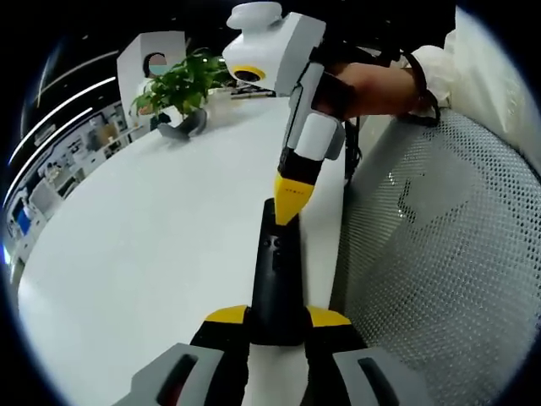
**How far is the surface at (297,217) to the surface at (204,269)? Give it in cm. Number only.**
10.6

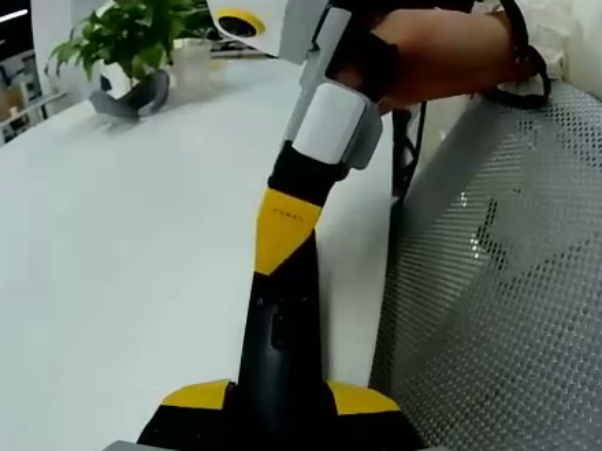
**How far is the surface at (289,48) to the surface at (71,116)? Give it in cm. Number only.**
86.8

